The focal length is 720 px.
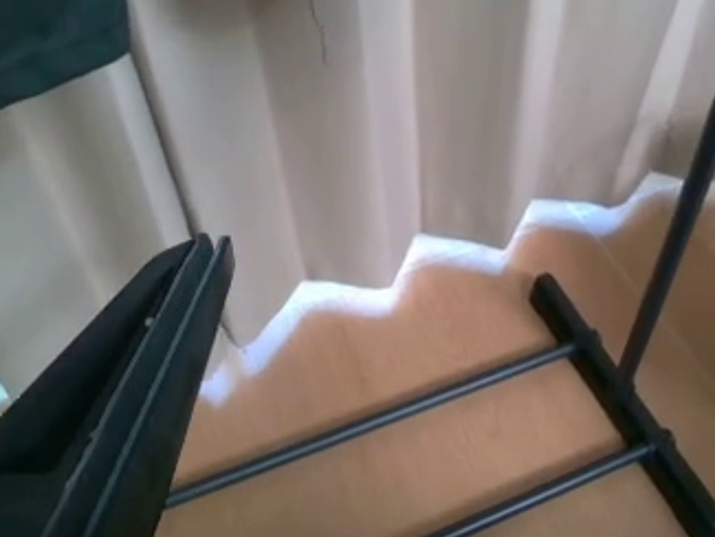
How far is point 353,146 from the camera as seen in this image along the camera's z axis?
802 mm

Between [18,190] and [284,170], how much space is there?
0.275 m

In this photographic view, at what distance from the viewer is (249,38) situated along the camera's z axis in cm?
72.0

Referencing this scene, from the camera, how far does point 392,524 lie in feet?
2.634

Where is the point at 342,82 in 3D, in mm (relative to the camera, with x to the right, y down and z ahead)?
(-14, -188, 744)

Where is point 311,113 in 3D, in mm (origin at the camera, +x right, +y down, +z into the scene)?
(-47, -165, 782)

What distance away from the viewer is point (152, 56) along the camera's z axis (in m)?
0.613

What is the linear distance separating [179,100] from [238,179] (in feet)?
0.463

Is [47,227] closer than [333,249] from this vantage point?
Yes

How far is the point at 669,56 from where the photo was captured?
3.001 ft

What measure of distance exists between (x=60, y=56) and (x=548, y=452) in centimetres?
71.1

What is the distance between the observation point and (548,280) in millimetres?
986

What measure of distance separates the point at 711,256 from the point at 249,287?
679mm

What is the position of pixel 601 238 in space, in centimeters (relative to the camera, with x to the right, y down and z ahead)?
(37.6, -4.7, 108.4)

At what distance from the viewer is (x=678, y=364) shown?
91.6 cm

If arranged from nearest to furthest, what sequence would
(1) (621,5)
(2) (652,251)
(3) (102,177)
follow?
1. (3) (102,177)
2. (1) (621,5)
3. (2) (652,251)

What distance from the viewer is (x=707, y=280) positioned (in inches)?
39.90

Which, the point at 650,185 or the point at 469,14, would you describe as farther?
the point at 650,185

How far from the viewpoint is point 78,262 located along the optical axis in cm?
80.9

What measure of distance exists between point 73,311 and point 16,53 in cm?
59.9

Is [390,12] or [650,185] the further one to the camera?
[650,185]

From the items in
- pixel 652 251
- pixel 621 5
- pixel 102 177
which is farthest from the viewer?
pixel 652 251

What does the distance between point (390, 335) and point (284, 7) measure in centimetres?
45.6
